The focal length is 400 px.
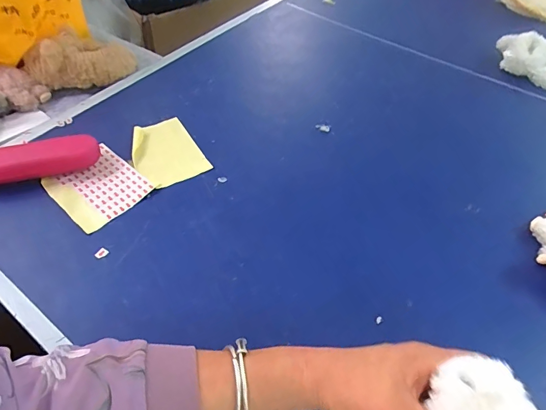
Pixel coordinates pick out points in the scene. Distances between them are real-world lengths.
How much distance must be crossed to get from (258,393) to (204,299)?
130 millimetres

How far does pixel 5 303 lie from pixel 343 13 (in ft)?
2.759

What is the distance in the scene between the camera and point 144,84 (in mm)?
629

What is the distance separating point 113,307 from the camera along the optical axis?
1.257 ft

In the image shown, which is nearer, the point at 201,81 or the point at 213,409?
the point at 213,409

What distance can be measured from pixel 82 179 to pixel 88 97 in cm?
19.4

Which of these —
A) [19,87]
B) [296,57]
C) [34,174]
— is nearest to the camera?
[34,174]

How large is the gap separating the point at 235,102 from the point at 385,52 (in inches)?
12.00

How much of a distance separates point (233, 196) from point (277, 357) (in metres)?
0.235

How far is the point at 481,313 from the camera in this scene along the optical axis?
43.1 centimetres

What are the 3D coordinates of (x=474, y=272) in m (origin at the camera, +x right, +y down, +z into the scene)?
(0.224, 0.075, 0.463)

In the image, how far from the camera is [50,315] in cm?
37.3

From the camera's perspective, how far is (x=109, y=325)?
1.228 ft

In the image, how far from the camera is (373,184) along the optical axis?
52.9 centimetres

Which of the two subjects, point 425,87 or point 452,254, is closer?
point 452,254

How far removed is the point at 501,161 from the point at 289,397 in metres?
0.454

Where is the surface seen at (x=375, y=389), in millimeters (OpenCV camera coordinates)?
(69, 125, 276)

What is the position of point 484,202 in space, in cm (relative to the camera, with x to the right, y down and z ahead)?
(26.8, -0.3, 52.9)

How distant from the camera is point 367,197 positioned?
0.513m

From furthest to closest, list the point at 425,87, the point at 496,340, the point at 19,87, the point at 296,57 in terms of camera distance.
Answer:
the point at 296,57, the point at 425,87, the point at 19,87, the point at 496,340

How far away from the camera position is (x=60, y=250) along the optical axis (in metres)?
0.421

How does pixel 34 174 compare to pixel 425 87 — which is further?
pixel 425 87

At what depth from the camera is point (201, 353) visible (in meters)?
0.319
